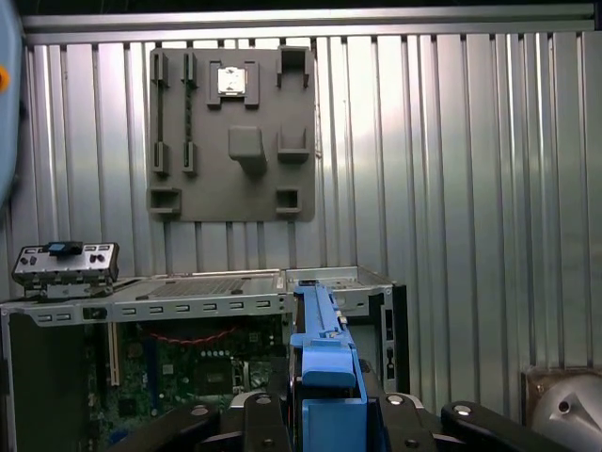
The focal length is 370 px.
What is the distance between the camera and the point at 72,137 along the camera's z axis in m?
0.471

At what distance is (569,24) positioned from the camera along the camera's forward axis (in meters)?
0.498

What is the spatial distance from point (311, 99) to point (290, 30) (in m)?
0.096

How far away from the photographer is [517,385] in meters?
0.499

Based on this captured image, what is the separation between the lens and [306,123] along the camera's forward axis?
1.559 feet

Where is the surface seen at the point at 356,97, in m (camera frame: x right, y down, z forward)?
(0.072, -0.175, 0.487)

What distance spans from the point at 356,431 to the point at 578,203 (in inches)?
21.19

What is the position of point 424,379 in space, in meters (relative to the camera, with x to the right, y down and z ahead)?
(0.165, 0.199, 0.494)

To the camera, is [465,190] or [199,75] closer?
[199,75]

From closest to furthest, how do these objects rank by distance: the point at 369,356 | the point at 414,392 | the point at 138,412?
the point at 369,356 → the point at 138,412 → the point at 414,392

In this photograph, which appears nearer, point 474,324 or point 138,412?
point 138,412

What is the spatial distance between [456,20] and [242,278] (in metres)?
0.436

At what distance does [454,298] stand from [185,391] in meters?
0.367

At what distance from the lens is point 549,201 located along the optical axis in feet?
1.641

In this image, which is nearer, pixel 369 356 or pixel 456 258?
pixel 369 356

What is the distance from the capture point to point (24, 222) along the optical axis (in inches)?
18.46

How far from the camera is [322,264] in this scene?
1.596 ft

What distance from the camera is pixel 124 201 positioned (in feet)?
1.559

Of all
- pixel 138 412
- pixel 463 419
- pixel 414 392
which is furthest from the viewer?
pixel 414 392

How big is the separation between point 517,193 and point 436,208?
0.114 m

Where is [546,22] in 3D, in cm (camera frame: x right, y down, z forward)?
(33.2, -28.1, 49.6)

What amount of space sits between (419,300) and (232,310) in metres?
0.285

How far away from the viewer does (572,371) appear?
49.8cm
